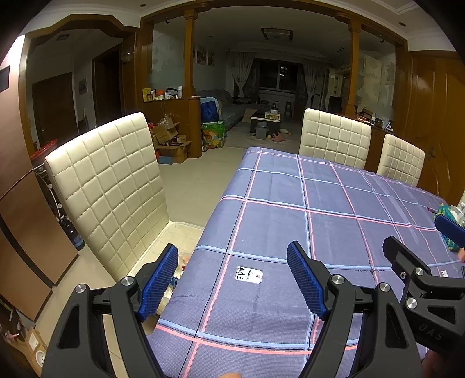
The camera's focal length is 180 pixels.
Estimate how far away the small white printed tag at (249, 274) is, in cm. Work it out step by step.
Actual size ≈ 4.5 cm
Edge pixels: (235, 272), (262, 277)
Apparent size = √((262 - 235)² + (277 - 272)²) = 27 px
Distance from the camera = focal length × actual size / apparent size = 180 × 4.5 / 27 = 30.0 cm
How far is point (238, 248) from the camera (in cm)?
32.2
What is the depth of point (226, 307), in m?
0.227
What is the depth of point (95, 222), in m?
0.394
